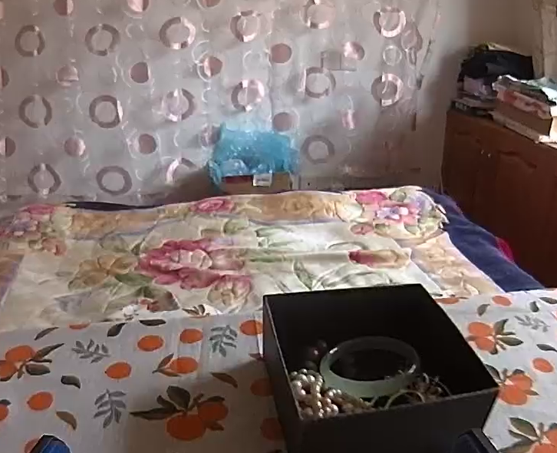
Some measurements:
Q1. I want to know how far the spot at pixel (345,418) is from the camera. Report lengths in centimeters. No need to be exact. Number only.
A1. 23

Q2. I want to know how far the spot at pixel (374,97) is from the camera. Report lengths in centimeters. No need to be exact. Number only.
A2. 214

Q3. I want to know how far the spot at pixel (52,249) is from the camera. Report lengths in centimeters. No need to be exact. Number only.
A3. 117

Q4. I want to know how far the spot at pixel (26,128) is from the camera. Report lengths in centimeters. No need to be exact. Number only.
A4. 187

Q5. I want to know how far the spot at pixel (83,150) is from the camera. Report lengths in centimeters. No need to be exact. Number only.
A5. 197

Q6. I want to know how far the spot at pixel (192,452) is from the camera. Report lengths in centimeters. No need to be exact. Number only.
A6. 27

